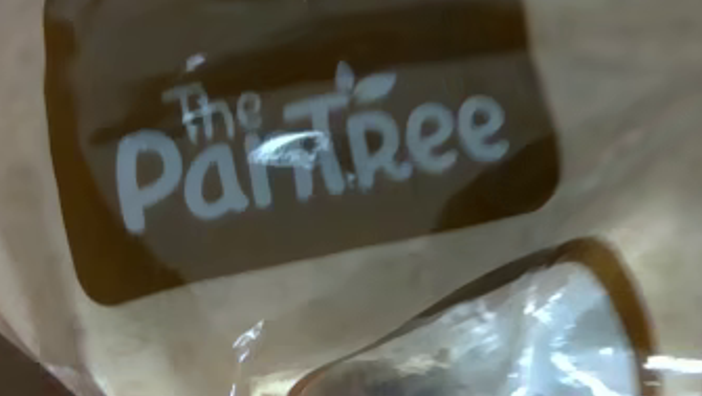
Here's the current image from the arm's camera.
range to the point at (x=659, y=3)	115 millimetres.
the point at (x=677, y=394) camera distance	132 millimetres.
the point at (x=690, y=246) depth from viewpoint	125 millimetres.
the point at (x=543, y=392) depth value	124 millimetres.
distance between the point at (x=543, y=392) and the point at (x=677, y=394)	32 millimetres.
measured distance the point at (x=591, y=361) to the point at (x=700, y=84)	56 millimetres.
